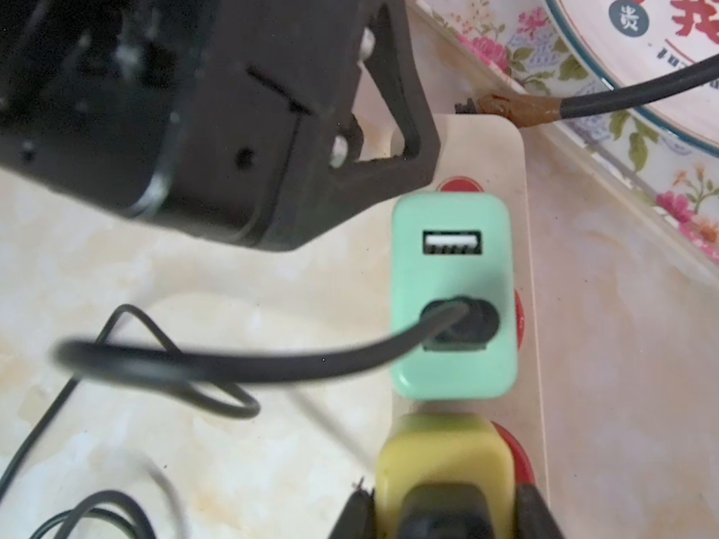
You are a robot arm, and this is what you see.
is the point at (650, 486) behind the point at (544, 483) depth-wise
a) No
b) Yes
b) Yes
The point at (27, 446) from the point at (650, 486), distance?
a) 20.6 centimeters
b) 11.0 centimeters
a) 20.6 centimeters
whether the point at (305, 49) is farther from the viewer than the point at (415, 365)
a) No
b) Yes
a) No
